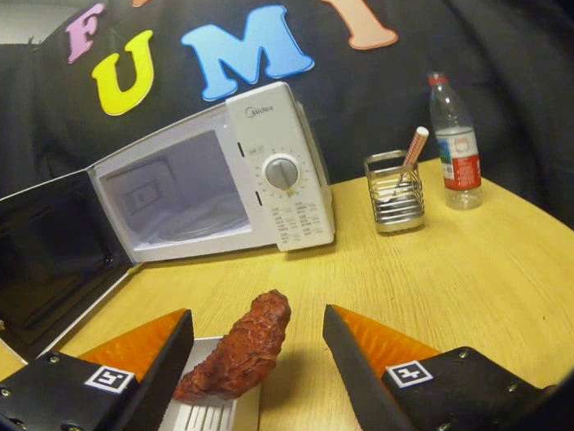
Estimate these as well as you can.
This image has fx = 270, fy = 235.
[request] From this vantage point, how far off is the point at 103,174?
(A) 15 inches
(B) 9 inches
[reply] (A) 15 inches
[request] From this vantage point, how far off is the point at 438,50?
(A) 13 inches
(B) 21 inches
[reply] (B) 21 inches
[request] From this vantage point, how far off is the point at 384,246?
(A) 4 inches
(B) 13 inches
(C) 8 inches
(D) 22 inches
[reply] (B) 13 inches
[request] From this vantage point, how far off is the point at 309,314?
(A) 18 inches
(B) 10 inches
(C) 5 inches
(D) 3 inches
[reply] (B) 10 inches
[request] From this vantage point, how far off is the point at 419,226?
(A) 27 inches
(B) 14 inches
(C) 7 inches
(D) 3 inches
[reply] (B) 14 inches
